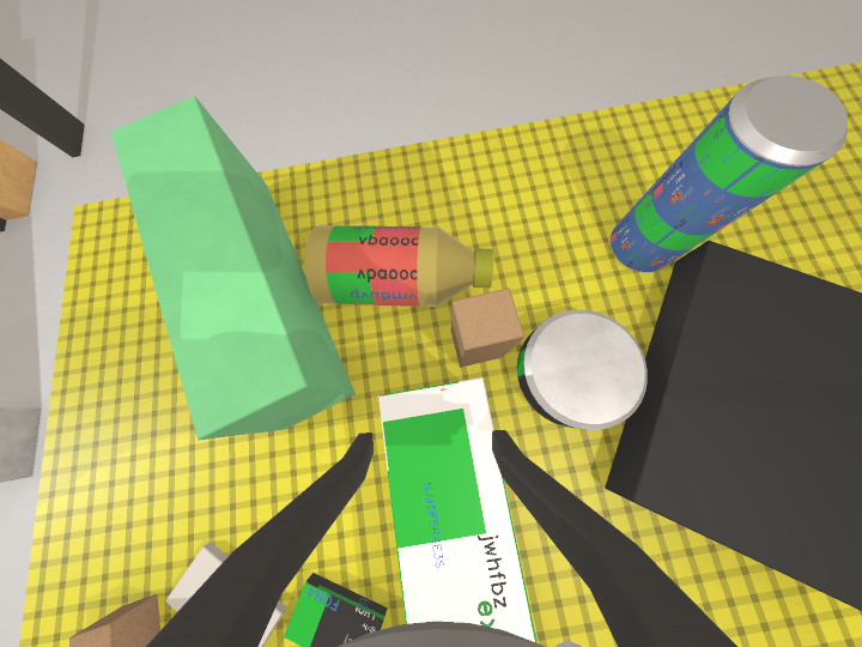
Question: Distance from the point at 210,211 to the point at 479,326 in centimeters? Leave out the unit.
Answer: 18.1

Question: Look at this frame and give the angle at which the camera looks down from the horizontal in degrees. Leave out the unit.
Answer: 75

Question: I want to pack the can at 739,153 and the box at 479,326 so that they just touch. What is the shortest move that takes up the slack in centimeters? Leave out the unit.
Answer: 12.0

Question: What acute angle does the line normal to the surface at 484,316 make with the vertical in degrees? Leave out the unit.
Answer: 0

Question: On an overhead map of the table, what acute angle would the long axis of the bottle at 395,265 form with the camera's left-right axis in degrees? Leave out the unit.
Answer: 3

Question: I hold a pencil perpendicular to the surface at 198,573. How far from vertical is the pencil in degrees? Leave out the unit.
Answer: 0

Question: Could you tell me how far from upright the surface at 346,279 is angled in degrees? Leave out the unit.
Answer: 47

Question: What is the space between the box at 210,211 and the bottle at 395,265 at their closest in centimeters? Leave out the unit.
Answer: 0.7

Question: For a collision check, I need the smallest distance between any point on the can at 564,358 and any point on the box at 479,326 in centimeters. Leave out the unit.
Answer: 1.1

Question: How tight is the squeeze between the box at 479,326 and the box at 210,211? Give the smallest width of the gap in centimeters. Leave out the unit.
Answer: 8.7

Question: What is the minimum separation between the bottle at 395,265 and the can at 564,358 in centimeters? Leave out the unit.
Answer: 4.6

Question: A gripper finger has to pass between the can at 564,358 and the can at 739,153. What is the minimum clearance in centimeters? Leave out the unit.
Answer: 6.1

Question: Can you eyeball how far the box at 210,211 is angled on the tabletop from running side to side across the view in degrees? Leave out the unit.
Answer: 64

